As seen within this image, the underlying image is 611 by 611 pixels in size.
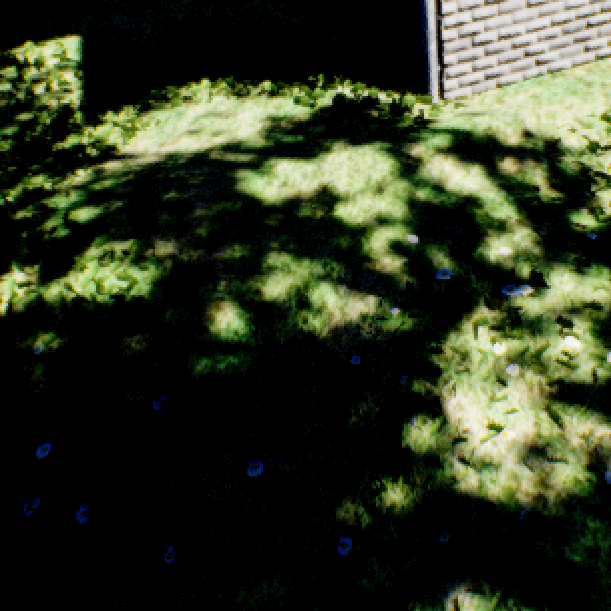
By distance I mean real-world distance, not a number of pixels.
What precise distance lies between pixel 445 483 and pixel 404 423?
13.8 inches

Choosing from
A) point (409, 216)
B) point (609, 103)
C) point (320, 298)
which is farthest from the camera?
point (609, 103)

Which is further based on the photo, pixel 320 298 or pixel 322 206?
pixel 322 206

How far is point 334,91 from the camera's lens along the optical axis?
5.54 meters

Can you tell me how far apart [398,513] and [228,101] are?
4.09 meters

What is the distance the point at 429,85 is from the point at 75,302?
3.30m

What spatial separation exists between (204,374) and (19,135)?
3971 millimetres

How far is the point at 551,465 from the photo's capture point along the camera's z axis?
3145 mm

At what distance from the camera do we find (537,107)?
4.75 meters

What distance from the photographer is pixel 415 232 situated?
401 cm

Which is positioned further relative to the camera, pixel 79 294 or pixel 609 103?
pixel 609 103

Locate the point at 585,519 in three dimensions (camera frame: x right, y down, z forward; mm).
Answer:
(1249, 910, 2961)

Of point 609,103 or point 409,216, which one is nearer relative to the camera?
point 409,216

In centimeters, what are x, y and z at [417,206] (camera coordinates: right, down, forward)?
(75, -67, 413)

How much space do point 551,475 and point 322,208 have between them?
2046mm

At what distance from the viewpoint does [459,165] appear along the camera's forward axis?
434 cm

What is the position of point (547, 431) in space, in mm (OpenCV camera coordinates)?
(1211, 592, 3258)

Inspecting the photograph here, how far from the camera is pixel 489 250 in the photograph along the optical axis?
12.8ft

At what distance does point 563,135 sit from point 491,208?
97cm

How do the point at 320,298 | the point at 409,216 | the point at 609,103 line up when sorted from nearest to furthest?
the point at 320,298 < the point at 409,216 < the point at 609,103

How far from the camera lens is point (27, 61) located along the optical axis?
7709 millimetres

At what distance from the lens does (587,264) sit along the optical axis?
12.2 ft

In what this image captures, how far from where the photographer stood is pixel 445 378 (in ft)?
11.4
